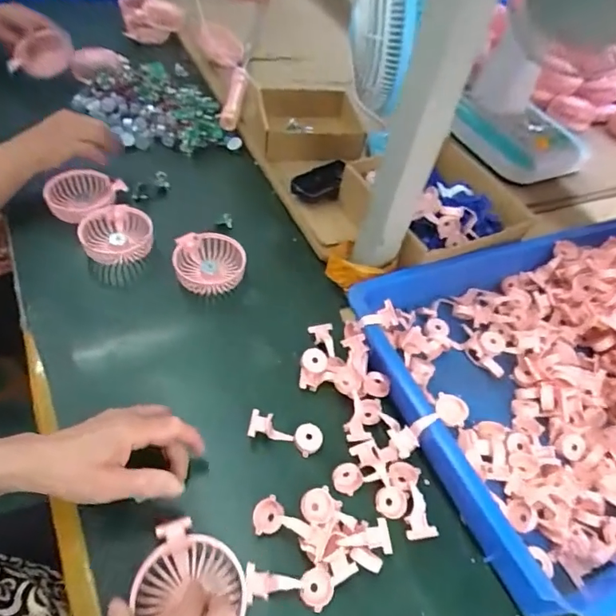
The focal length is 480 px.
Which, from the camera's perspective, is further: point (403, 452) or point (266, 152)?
point (266, 152)

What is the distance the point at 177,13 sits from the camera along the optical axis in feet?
3.26

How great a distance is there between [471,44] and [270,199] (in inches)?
13.66

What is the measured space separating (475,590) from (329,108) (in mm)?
769

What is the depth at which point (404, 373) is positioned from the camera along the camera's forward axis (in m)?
0.51

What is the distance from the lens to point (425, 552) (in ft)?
1.47

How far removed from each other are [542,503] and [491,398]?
0.423ft

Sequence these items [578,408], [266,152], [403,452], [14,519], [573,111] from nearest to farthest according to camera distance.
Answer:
[403,452] < [578,408] < [14,519] < [266,152] < [573,111]

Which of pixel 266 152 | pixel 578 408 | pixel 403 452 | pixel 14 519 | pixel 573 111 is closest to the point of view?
pixel 403 452

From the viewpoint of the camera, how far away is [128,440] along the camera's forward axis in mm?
415

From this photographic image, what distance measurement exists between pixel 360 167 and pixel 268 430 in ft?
1.28

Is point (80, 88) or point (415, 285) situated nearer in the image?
point (415, 285)

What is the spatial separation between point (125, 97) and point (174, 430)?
2.109 feet

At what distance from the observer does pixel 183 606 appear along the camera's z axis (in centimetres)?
35.6

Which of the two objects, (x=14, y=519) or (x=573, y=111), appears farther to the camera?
(x=573, y=111)

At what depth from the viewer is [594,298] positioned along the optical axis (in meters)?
0.58

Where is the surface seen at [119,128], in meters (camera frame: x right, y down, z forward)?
(-0.309, -0.295, 0.788)

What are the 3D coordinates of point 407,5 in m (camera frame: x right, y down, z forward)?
(0.123, -0.374, 0.596)

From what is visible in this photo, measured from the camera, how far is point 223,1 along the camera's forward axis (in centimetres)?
116.4

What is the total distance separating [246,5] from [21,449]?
111.4 centimetres

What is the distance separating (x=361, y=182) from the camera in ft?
2.18

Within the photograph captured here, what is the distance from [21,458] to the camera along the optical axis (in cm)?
39.0

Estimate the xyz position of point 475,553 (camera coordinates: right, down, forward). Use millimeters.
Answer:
(157, 231, 452)
